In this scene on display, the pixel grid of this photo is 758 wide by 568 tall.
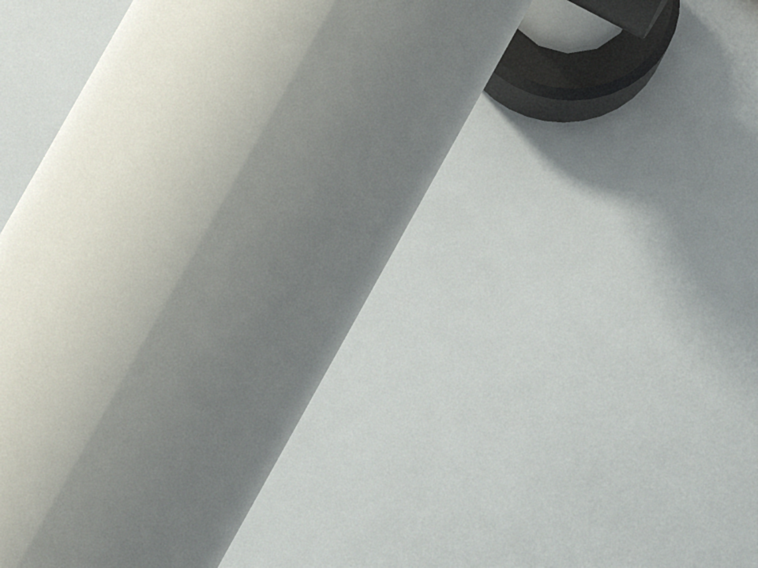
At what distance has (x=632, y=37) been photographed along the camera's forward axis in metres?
0.551

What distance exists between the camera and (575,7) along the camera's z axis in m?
0.508

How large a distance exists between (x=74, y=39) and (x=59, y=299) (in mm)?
434

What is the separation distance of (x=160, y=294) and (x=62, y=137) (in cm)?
3.5

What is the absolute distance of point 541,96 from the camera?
1.804ft

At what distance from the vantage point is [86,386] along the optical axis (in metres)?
0.183

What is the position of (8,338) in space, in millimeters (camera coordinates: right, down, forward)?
(-56, 8, 188)

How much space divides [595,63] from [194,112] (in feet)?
1.280

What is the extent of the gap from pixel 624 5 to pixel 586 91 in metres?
0.084

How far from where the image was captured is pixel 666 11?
1.818 ft

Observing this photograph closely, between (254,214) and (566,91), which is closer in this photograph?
(254,214)

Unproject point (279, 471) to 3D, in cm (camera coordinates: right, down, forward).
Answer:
(-4.3, 8.2, 54.4)

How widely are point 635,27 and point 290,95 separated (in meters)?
0.318

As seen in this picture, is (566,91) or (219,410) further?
(566,91)

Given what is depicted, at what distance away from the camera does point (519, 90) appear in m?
0.552

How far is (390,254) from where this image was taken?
8.27 inches

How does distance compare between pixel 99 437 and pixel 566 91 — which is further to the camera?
pixel 566 91

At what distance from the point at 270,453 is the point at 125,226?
0.046 metres

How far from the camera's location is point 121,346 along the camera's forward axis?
18.3 cm

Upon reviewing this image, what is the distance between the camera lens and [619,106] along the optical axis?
22.60 inches

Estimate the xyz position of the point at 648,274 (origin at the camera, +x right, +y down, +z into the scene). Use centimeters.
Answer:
(12.2, -0.4, 56.3)
